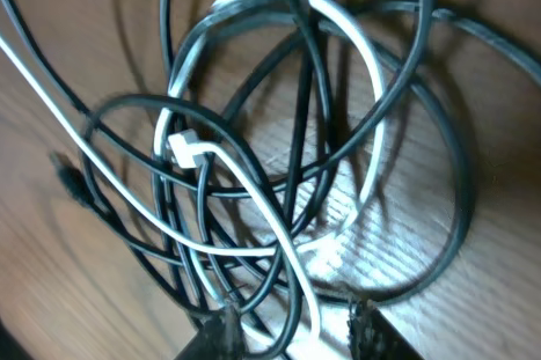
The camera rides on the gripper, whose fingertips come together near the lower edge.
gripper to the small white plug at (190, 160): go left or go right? left
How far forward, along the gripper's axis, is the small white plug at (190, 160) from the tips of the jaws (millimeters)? 68 millimeters
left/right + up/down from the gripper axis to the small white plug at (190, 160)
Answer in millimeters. left: 37 millimeters; up: 27 millimeters
